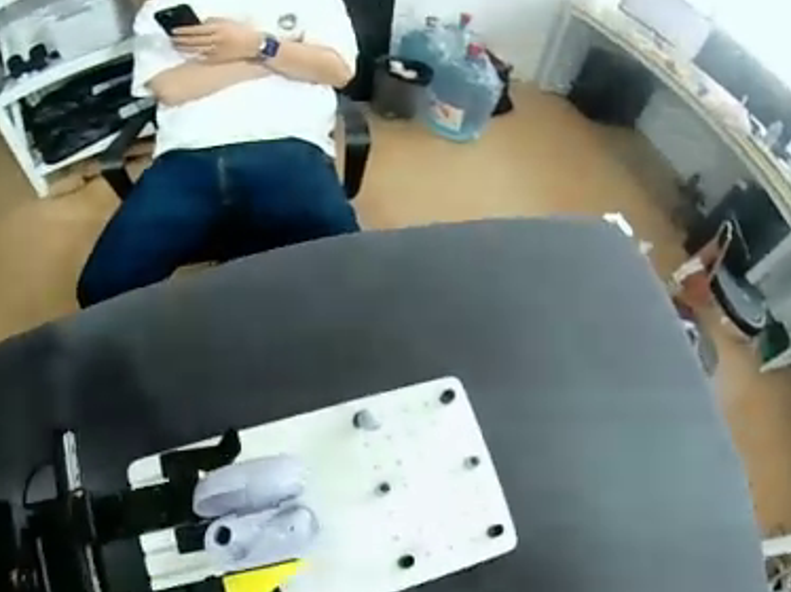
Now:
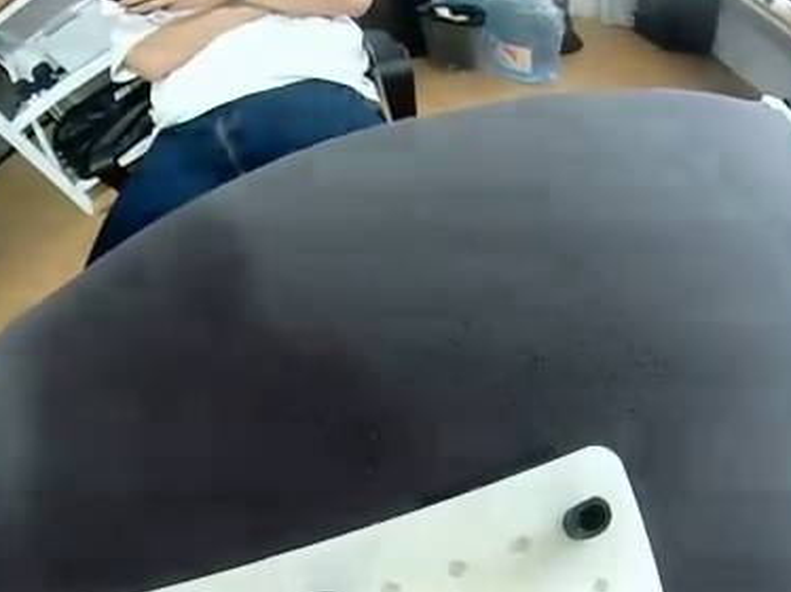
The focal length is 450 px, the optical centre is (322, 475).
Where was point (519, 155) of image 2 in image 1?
[434, 261]
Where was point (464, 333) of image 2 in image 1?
[402, 337]
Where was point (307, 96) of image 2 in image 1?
[289, 152]
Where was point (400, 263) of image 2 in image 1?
[379, 306]
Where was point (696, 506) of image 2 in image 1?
[489, 403]
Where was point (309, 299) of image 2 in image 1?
[342, 315]
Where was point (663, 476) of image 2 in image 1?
[475, 391]
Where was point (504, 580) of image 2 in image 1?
[417, 416]
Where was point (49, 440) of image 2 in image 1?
[198, 357]
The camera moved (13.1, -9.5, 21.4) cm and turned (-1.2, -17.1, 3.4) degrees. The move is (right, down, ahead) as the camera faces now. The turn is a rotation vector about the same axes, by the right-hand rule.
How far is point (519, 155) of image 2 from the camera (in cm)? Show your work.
In image 1: (434, 261)
Lens distortion: too large to triangulate
Depth ~ 15.2 cm
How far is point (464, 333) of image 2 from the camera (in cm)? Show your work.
In image 1: (402, 337)
Lens distortion: too large to triangulate
Depth ~ 14.2 cm
